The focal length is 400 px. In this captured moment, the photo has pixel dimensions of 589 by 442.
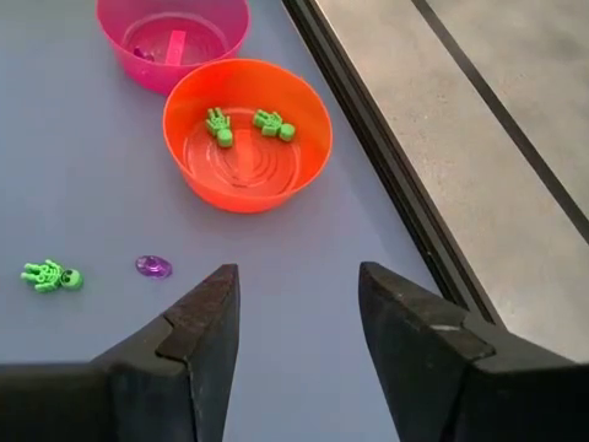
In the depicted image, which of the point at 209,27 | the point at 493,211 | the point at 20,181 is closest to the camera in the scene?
the point at 20,181

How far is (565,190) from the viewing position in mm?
1546

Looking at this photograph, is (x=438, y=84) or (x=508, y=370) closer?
(x=508, y=370)

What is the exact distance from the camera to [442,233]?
31.3cm

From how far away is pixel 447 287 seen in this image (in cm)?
30.6

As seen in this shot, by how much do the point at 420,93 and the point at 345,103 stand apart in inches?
53.20

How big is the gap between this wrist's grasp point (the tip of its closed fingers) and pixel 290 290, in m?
0.174

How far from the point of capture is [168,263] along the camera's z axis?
266 millimetres

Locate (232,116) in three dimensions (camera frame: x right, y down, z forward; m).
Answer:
(-0.051, -0.086, 0.322)

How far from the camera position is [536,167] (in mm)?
1562

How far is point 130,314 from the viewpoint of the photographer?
24.7 cm

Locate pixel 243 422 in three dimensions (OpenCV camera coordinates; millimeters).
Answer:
(-31, 123, 240)

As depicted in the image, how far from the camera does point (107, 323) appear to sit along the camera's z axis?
24.2cm

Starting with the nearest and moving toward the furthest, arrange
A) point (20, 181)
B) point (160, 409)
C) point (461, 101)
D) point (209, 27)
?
point (160, 409) → point (20, 181) → point (209, 27) → point (461, 101)

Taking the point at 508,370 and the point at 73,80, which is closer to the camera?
the point at 508,370

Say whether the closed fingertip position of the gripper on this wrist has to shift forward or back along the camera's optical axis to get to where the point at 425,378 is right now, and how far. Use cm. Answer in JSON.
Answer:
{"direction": "back", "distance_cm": 3.6}

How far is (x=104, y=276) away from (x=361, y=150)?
0.226 m

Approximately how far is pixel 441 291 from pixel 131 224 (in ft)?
0.763

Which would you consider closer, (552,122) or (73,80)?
(73,80)

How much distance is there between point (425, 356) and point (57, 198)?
27.3 centimetres

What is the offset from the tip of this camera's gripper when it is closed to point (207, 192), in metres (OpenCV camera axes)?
(-0.060, -0.037, 0.155)

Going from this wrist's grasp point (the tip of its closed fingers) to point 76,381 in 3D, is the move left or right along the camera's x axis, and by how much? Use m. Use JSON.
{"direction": "left", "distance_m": 0.020}

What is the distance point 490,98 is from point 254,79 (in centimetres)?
161.6

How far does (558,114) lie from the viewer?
1.710 m

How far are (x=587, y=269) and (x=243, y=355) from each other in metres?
1.552

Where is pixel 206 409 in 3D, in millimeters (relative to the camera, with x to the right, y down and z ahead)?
(-16, 33, 69)

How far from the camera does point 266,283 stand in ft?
0.914
